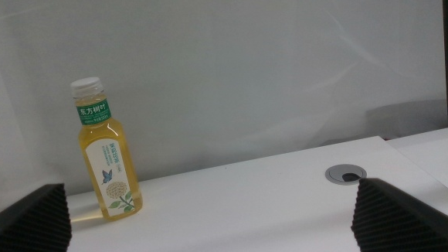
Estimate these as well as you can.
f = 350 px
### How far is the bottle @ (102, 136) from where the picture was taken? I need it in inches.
19.1 in.

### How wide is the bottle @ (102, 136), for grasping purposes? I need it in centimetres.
6.2 cm.

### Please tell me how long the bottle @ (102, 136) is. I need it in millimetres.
213 mm.

